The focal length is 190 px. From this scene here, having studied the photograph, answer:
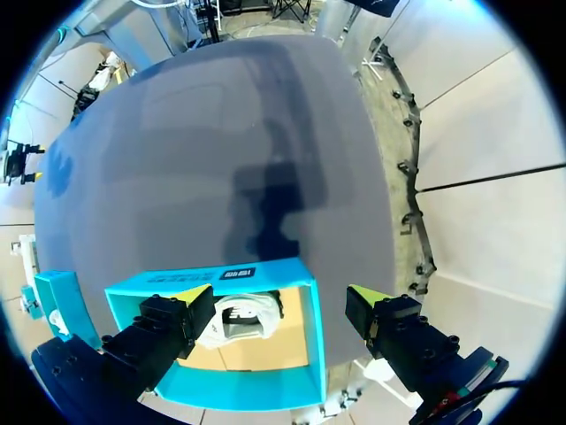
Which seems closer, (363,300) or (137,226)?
(363,300)

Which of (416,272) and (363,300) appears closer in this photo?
(363,300)

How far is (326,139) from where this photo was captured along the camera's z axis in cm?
37.6

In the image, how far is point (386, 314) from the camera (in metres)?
0.07

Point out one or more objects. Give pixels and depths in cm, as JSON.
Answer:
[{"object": "white shoe", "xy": [242, 319], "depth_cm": 30.8}, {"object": "open teal shoebox", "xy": [264, 273], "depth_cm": 28.4}]

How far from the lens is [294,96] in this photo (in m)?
0.37

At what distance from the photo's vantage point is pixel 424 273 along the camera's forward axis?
1.18m

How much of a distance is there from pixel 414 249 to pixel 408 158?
747 millimetres

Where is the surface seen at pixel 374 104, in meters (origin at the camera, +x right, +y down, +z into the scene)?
(0.782, -0.940, 1.223)

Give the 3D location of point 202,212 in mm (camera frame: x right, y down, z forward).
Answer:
(-159, -8, 357)

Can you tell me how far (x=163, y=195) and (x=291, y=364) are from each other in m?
0.50

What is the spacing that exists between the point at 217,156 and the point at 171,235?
19.8 cm

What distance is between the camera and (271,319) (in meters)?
0.26

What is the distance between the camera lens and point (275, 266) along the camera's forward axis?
1.036ft

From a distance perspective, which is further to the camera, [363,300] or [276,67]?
[276,67]

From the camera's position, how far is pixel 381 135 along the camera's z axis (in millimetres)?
1219

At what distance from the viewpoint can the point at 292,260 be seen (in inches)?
13.35

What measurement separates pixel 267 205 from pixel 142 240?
12.03 inches
